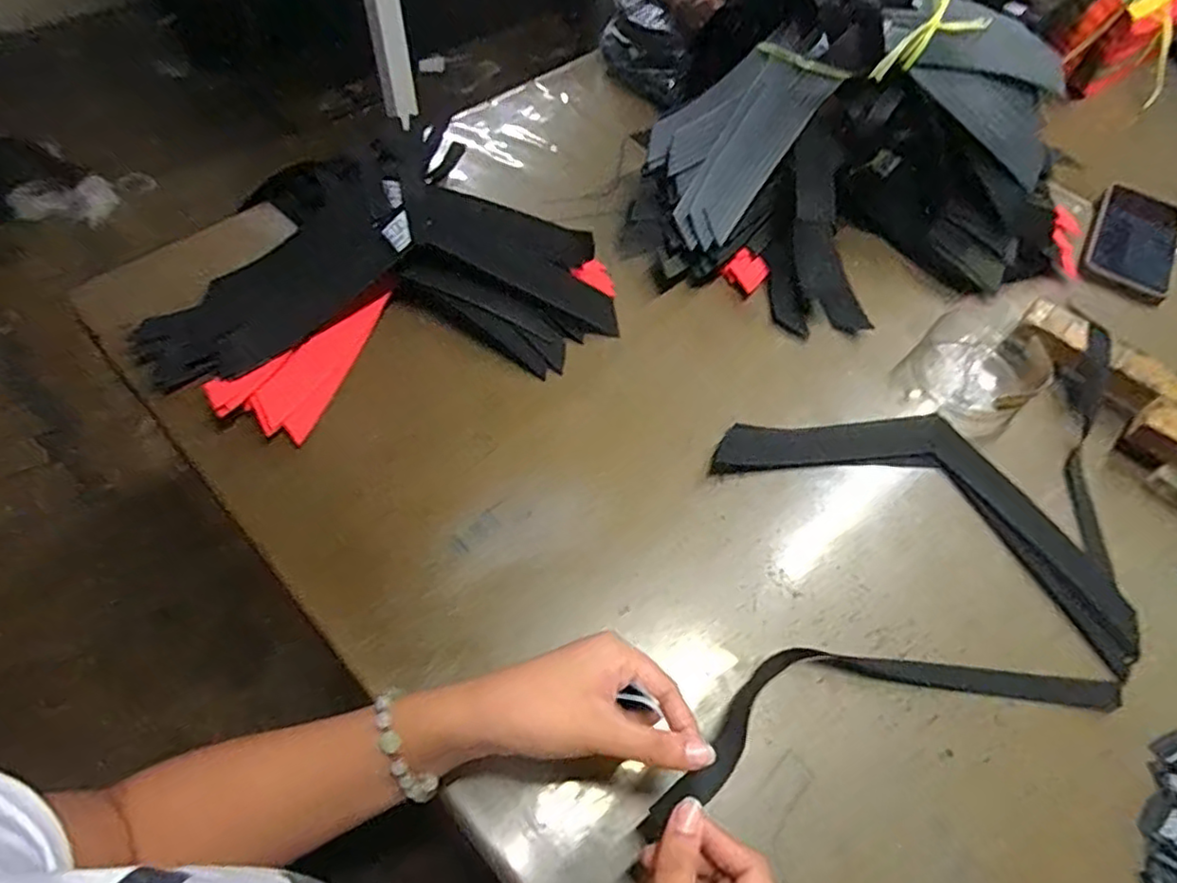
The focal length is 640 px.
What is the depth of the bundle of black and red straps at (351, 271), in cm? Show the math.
Edges: (135, 361), (591, 235)
Real size ≈ 37.8 cm
Apparent size = √((591 - 135)² + (361 - 235)²) = 473 px
Depth = focal length · real size / apparent size = 640 · 37.8 / 473 = 51.1 cm
